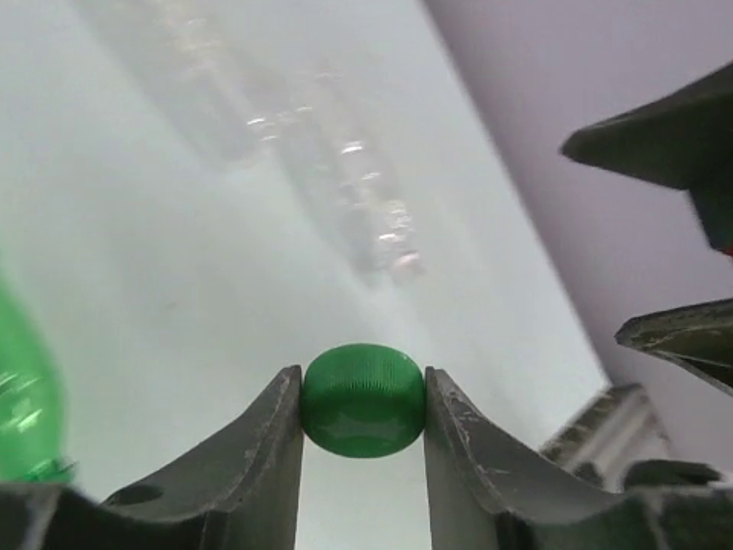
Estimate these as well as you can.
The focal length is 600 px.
How far is pixel (674, 324) from where the picture was taken, in cm? Leave out the unit.
20.3
How far is pixel (485, 157) from where the picture was taken, in cm? Leave out the unit.
78.1
How far is pixel (542, 448) from where the picture was taken, in cm? Leave out the unit.
61.0
